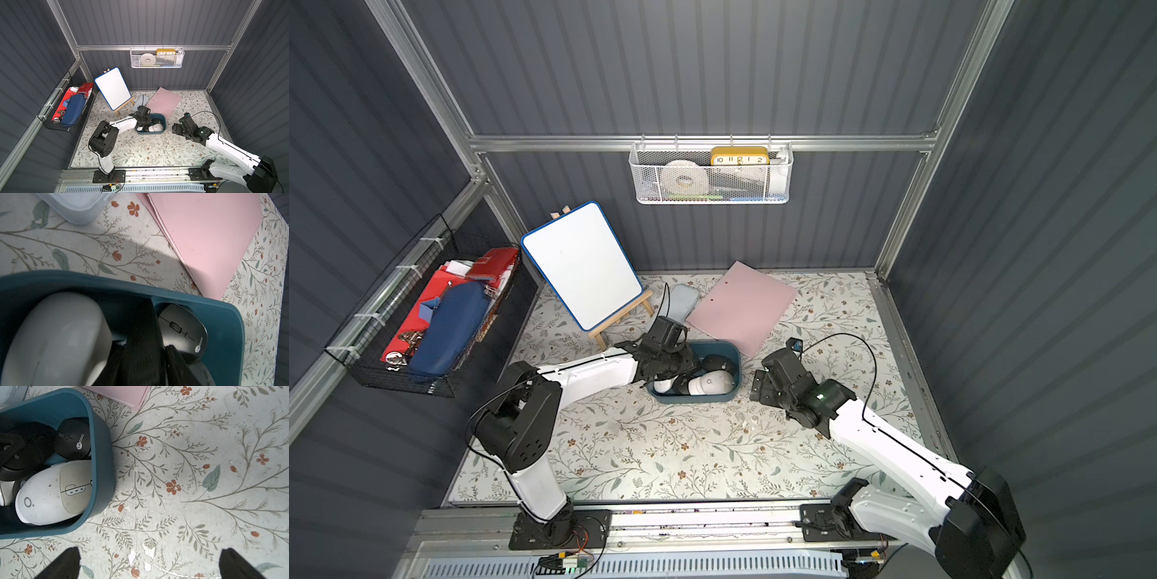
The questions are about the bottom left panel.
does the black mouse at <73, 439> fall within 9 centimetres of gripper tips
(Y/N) N
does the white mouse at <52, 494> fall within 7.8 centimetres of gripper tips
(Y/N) N
